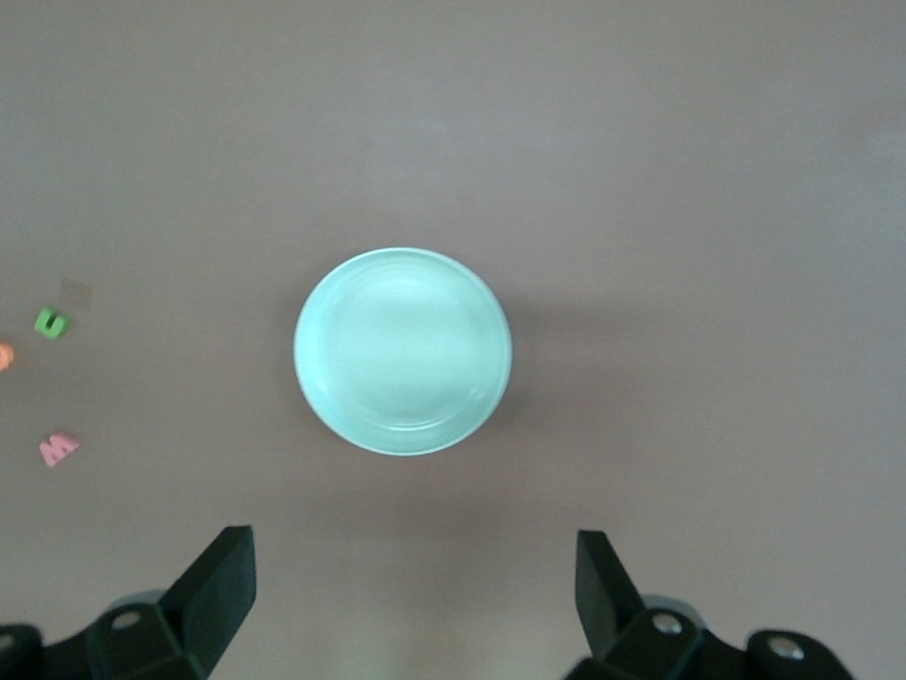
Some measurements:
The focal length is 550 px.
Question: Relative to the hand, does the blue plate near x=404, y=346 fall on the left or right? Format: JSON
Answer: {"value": "left"}

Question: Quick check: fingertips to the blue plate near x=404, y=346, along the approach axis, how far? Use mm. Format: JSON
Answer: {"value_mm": 365}

